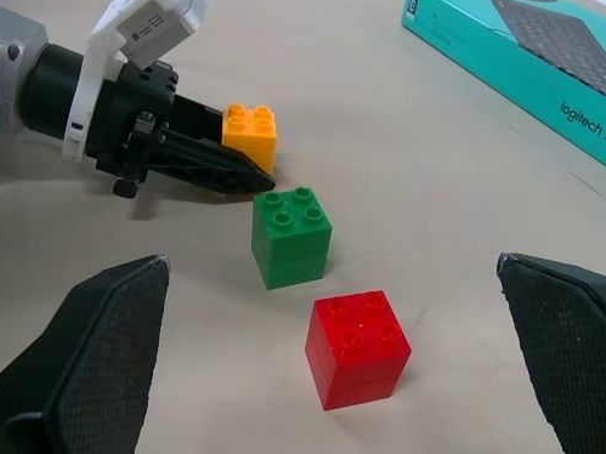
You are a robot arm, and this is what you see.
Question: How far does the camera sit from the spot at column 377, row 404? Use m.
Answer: 0.202 m

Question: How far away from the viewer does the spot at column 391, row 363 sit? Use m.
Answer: 0.180 m

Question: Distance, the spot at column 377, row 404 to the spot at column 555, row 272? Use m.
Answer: 0.138 m

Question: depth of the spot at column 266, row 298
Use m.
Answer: 0.236 m

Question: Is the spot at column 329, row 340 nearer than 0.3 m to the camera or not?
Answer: yep

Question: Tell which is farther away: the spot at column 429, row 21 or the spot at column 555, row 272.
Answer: the spot at column 429, row 21

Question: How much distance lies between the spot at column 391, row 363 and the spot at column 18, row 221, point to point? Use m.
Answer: 0.207 m

